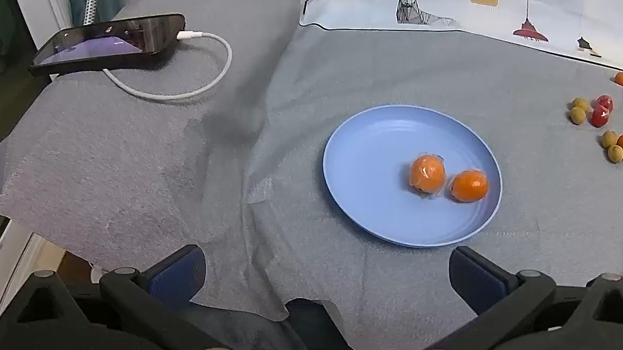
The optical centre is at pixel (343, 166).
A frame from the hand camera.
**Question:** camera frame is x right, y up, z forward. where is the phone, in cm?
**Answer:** (-17.5, 10.5, 29.2)

